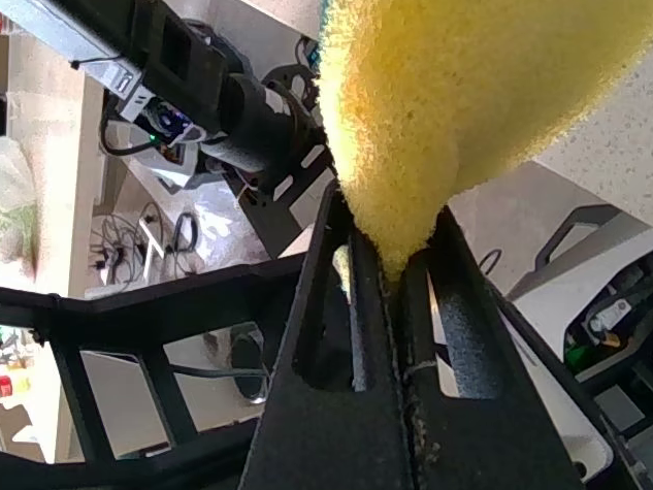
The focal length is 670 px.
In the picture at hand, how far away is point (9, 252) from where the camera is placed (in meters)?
1.60

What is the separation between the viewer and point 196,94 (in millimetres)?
564

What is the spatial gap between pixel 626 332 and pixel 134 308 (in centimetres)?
102.0

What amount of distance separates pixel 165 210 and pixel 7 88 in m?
1.35

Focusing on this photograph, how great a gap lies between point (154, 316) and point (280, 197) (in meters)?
0.40

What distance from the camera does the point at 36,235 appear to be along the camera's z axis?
1.61 m

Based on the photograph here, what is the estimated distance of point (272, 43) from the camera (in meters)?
2.14

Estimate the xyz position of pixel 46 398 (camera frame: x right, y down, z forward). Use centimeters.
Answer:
(-71.8, 39.3, 169.9)

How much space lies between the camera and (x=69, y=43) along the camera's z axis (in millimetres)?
467

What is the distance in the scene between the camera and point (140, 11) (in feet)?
1.61

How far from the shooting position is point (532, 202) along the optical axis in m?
1.27

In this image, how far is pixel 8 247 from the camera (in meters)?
1.59

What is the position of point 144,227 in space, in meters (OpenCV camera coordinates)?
(-0.885, -0.088, 3.211)

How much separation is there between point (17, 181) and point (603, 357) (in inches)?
53.14

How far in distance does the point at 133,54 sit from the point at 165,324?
261 mm

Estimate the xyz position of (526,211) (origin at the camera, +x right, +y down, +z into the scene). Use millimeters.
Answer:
(386, -65, 1282)

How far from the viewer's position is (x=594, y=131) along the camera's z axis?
17.31 inches

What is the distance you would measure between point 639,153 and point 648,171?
13mm
